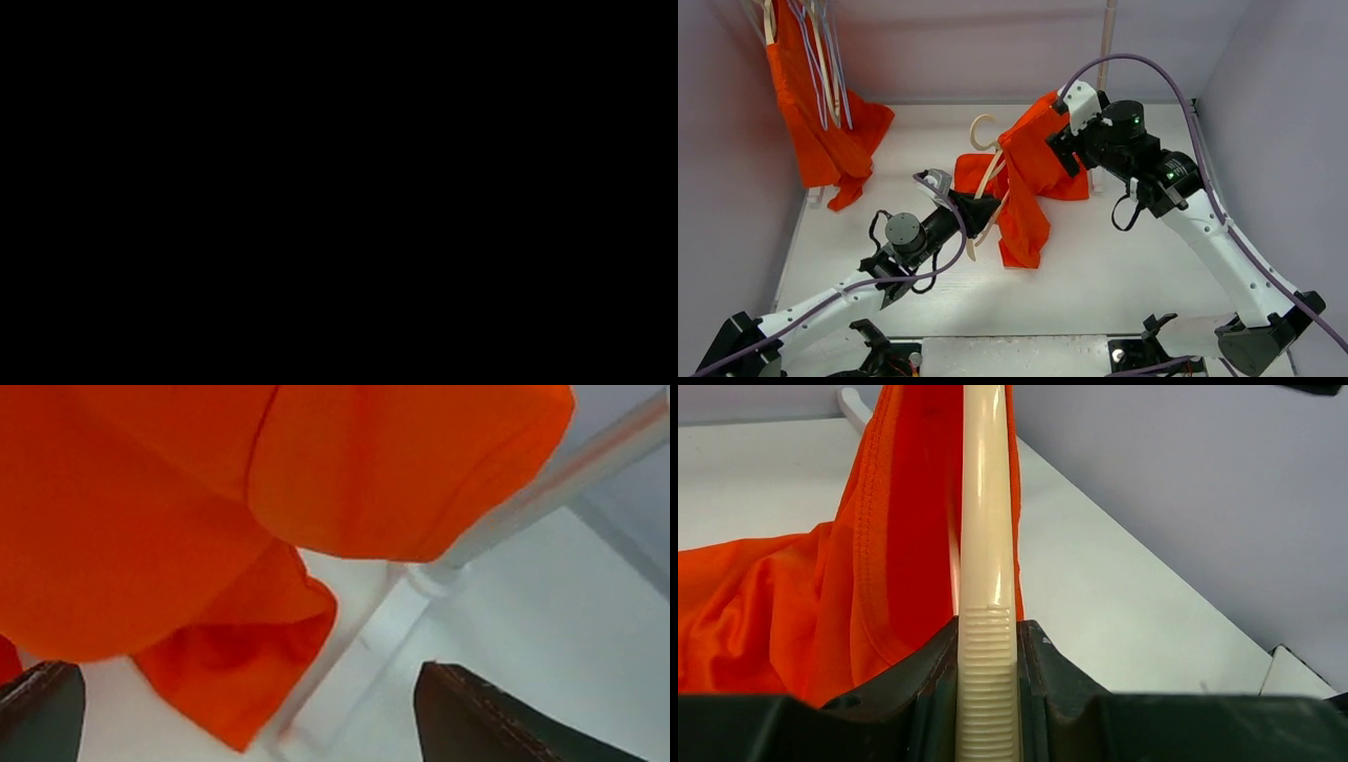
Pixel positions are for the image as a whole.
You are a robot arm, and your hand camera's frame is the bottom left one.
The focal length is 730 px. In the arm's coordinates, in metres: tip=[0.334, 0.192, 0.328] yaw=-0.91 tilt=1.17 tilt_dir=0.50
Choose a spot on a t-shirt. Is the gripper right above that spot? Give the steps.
T-shirt: pixel (30, 412)
Where the gripper would land: (68, 752)
Gap right in the image: about -0.046 m
Gap up in the image: about 0.070 m
Image right, in the arm's axes = (cos(yaw), sin(yaw)) = (cos(-0.91), sin(-0.91)) = (0.614, -0.790)
Image up, in the arm's axes = (-sin(yaw), cos(yaw)) = (0.790, 0.614)
Move = gap right * image right + gap up * image up = -0.046 * (0.614, -0.790) + 0.070 * (0.790, 0.614) = (0.027, 0.079) m
Target = tip + move = (0.334, 0.192) + (0.027, 0.079) = (0.361, 0.271) m
Length of the move = sqrt(0.027^2 + 0.079^2) = 0.083 m
Lined up (within 0.02 m)? 0.083 >= 0.02, so no
